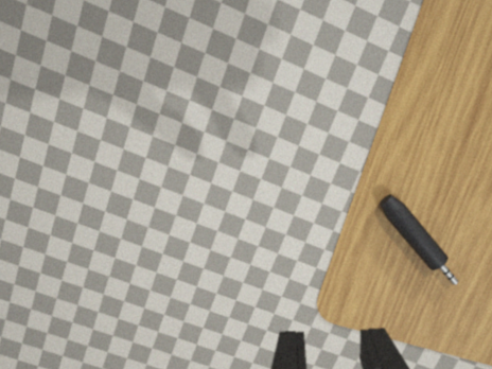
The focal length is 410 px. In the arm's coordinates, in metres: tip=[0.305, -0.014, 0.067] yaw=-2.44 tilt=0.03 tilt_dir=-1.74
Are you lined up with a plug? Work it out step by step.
Plug: at (416, 235)
Where the gripper would land: (309, 250)
Error right in the image ≈ 0.046 m
Error up in the image ≈ 0.008 m
Image right, in the arm's axes = (cos(yaw), sin(yaw)) = (cos(-2.44), sin(-2.44)) = (-0.764, -0.645)
Image up, in the arm's axes = (-sin(yaw), cos(yaw)) = (0.645, -0.764)
Move = error right × image right + error up × image up = 0.046 × (-0.764, -0.645) + 0.008 × (0.645, -0.764) = (-0.030, -0.036) m
Target = tip + move = (0.305, -0.014) + (-0.030, -0.036) = (0.275, -0.050) m
Distance to move = √((-0.030)² + (-0.036)²) = 0.047 m
Lined up (within 0.02 m)? 0.047 ≥ 0.02, so no
